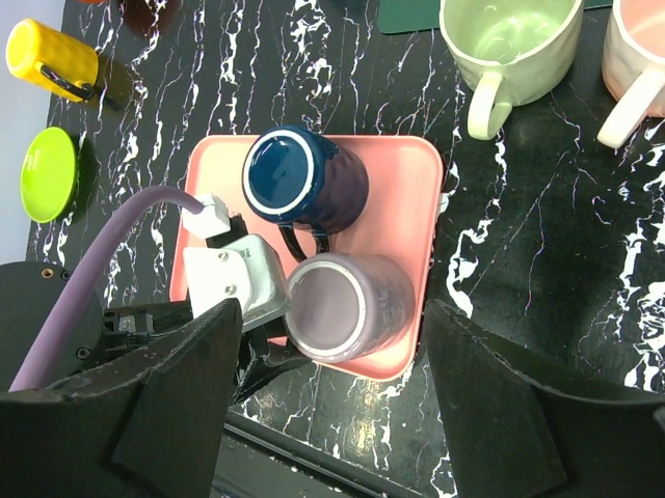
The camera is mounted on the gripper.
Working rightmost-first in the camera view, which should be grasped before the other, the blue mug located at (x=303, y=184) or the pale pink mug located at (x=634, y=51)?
the pale pink mug
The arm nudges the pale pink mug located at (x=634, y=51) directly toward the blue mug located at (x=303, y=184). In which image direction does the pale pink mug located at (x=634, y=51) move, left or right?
left
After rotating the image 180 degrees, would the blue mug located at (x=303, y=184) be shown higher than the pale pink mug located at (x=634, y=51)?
yes
